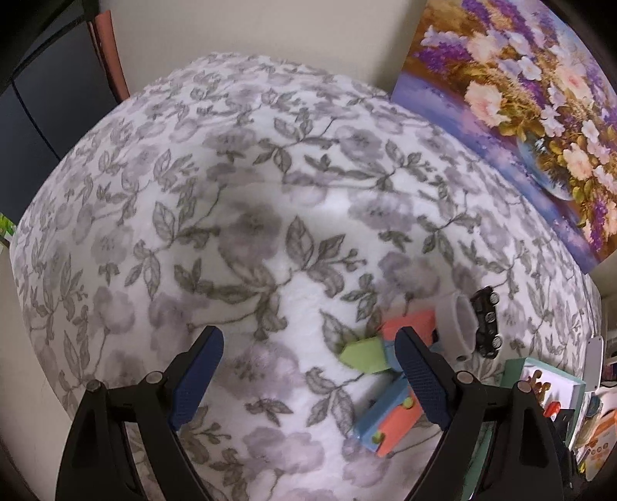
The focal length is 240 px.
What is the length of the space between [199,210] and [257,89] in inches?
10.29

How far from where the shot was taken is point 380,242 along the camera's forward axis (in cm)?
22.5

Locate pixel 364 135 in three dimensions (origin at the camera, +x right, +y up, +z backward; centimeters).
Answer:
(7.8, 17.6, -28.3)

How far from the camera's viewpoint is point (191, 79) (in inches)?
13.13

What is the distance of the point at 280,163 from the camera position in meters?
0.252

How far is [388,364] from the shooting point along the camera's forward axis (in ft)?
0.563

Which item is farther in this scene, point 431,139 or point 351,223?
point 431,139

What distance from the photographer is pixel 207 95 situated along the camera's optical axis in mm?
305

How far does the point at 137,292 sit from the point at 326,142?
274mm

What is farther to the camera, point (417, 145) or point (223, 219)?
point (417, 145)

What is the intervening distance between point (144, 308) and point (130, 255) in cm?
6.2

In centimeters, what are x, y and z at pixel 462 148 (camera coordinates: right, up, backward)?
(26.4, 19.9, -30.4)

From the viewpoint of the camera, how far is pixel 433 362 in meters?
0.080

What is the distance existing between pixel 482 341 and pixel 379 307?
11.6 centimetres

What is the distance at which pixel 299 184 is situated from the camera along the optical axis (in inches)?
9.52

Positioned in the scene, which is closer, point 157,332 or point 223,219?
point 157,332

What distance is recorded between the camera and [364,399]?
172mm

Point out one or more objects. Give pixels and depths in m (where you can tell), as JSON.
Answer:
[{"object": "white ring", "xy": [461, 324]}, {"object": "dark cabinet", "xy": [39, 96]}, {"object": "black toy car", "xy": [488, 322], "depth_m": 0.175}, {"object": "floral blanket", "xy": [251, 231], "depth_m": 0.217}]
